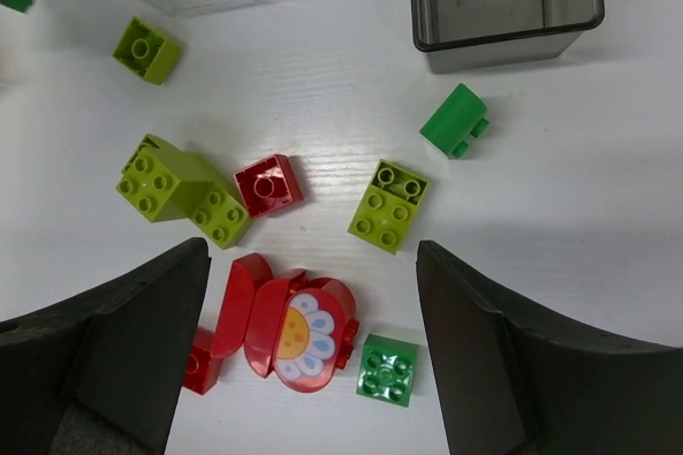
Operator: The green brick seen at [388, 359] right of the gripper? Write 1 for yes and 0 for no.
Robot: 1
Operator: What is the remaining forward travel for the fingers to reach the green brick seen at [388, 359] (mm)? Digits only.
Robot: 14
